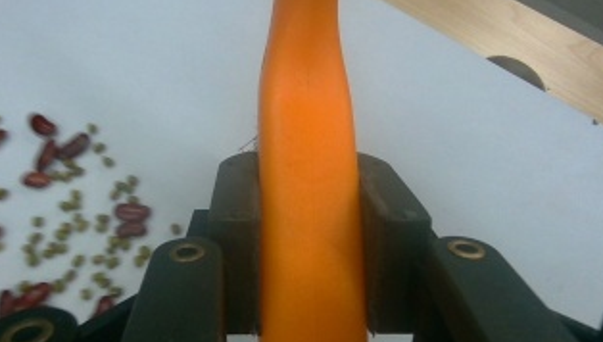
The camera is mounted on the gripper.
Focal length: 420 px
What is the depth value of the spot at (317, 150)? 3.1in
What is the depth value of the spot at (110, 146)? 8.0in
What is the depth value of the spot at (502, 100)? 10.4in
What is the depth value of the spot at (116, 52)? 9.1in
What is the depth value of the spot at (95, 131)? 8.1in
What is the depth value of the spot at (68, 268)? 6.8in
